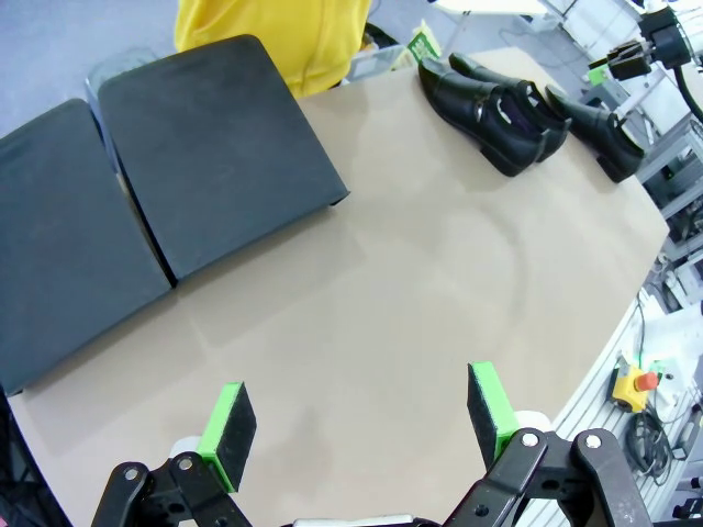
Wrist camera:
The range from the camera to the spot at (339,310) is 0.459 m.
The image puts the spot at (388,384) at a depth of 0.440 m.
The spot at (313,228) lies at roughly 0.491 m from the camera.
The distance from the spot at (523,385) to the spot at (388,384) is 0.194 m.
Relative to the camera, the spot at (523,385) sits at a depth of 0.485 m.
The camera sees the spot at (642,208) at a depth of 0.739 m.
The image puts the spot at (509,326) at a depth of 0.514 m.
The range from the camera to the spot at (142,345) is 0.381 m.
